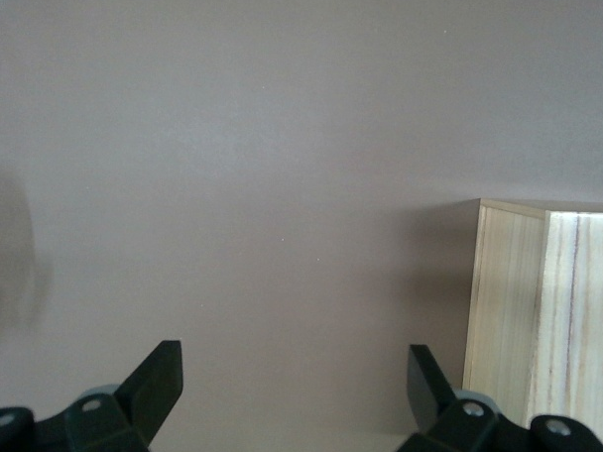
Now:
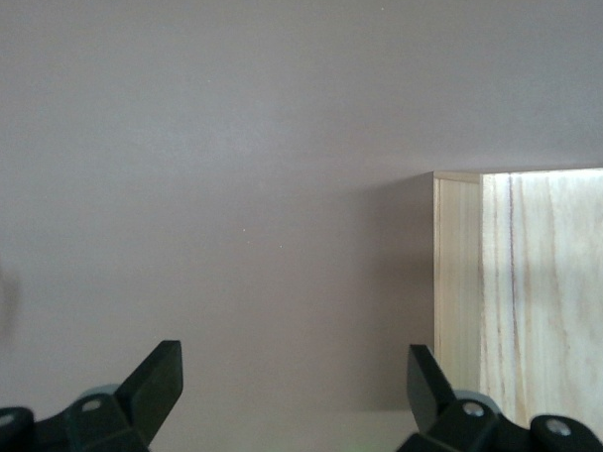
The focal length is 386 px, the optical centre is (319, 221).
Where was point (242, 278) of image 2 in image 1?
[275, 287]
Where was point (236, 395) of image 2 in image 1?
[256, 405]
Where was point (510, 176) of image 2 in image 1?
[578, 216]
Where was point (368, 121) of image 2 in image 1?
[419, 142]
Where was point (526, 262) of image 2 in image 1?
[586, 303]
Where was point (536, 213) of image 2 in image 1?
[601, 255]
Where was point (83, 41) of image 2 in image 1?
[142, 37]
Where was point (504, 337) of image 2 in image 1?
[555, 378]
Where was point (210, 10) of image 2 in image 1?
[272, 17]
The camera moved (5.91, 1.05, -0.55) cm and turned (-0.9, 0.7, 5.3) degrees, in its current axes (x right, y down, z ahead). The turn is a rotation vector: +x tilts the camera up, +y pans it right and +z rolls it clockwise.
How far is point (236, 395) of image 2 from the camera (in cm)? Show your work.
Same point in image 1: (256, 405)
Lens distortion: small
Corrected for the turn = (256, 405) rotated by (0.9, -0.7, -5.3) degrees = (269, 403)
Shift in x = 269 - 236 = 33 px
Pixels from centre = 269 - 319 = -50 px
Depth = (focal length × move right - pixels from centre × move ahead) / shift = (386 × 5.91 - (-50) × (-0.55)) / 33 = (2281.26 - 27.5) / 33 = 2253.76 / 33 = 68.3 cm
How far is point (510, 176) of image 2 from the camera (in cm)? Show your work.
Same point in image 1: (578, 216)
Lens distortion: small
Corrected for the turn = (578, 216) rotated by (0.9, -0.7, -5.3) degrees = (570, 186)
Shift in x = 570 - 510 = 60 px
Pixels from centre = 570 - 319 = 251 px
Depth = (focal length × move right - pixels from centre × move ahead) / shift = (386 × 5.91 - 251 × (-0.55)) / 60 = (2281.26 - (-138.05)) / 60 = 2419.31 / 60 = 40.3 cm
